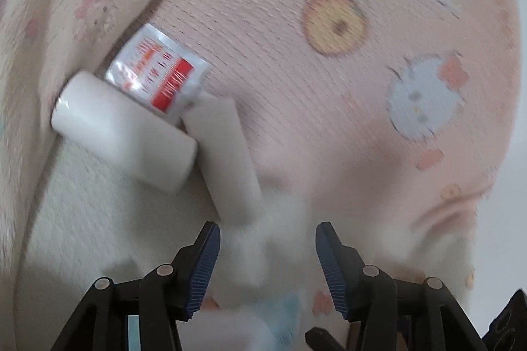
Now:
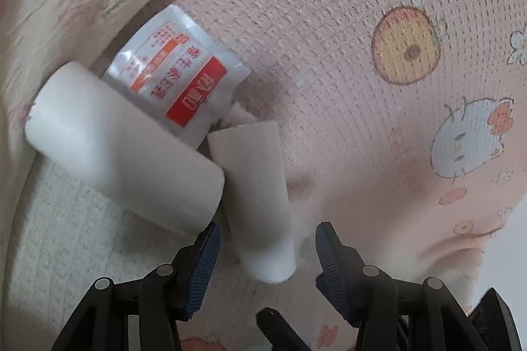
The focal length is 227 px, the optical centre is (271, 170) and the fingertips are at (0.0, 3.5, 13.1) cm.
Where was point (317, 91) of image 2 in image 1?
[265, 72]
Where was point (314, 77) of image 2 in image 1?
[261, 62]
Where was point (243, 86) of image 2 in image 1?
[207, 77]
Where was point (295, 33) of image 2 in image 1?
[240, 31]
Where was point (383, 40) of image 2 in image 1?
[311, 22]
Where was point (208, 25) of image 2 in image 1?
[175, 36]
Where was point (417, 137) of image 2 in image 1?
[371, 102]
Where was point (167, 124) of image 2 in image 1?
[152, 109]
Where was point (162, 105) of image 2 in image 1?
[148, 96]
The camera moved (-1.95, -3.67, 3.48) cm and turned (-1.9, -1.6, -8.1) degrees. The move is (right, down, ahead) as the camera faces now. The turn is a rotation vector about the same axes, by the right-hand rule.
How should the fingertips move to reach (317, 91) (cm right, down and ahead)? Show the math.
Match in image 1: (265, 72)
Lens distortion: small
Without the rotation = (265, 72) rotated by (1.9, 1.6, 8.1) degrees = (286, 63)
Parallax in x = 286 − 317 = -31 px
Pixels from centre = 286 − 271 = 15 px
Depth = (focal length × move right − pixels from centre × move ahead) ÷ parallax = (227 × (-1.95) − 15 × 3.48) ÷ (-31) = (-442.65 − 52.2) ÷ (-31) = -494.85 ÷ (-31) = 16.0 cm
Right of the camera ≈ 3.4 cm
Down from the camera ≈ -5.9 cm
Offset = (right, down, depth) − fingertips = (3.4, -5.9, 16.0) − (0.0, 3.5, 13.1) = (3.4, -9.4, 2.9) cm
Between the fingers? no
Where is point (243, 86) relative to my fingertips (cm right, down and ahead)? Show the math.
Match in image 1: (207, 77)
Lens distortion: too large to triangulate
Depth by eye ≈ 14.1 cm
Right of the camera ≈ -1.9 cm
Down from the camera ≈ -5.5 cm
Offset = (right, down, depth) − fingertips = (-1.9, -5.5, 14.1) − (0.0, 3.5, 13.1) = (-1.9, -9.0, 1.0) cm
Between the fingers? no
